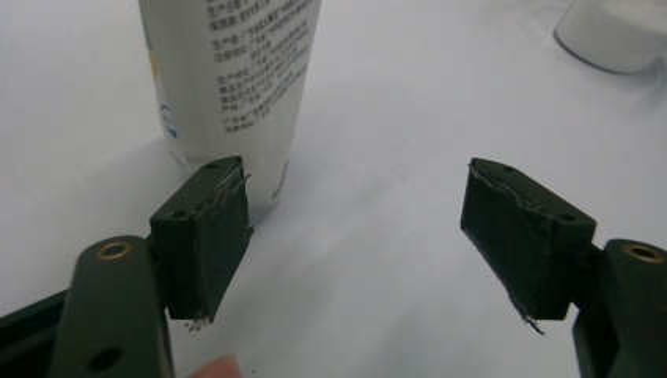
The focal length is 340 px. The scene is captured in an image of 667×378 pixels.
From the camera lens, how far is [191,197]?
78 millimetres

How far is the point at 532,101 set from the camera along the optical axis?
0.242 meters

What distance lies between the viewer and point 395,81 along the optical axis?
226 millimetres

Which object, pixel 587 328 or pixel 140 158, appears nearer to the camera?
pixel 587 328

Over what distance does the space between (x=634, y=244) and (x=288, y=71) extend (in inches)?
4.33

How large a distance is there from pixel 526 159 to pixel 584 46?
0.152 meters

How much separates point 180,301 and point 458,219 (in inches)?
5.22

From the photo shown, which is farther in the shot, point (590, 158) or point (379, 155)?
point (590, 158)

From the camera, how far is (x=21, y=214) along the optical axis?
131 millimetres

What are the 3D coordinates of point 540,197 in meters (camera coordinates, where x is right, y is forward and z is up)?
(0.048, 0.080, -0.002)

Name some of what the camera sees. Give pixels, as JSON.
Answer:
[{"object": "soft pouch", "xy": [232, 87]}]

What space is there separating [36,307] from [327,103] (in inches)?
6.42

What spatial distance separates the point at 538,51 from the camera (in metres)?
0.292

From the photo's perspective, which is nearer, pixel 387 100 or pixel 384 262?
pixel 384 262

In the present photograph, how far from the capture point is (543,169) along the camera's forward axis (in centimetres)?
20.1

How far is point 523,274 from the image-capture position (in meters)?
0.080

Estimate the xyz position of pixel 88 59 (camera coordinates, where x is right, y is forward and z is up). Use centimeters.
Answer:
(-13.5, 18.7, 7.2)

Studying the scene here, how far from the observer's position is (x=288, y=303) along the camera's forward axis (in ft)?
0.421
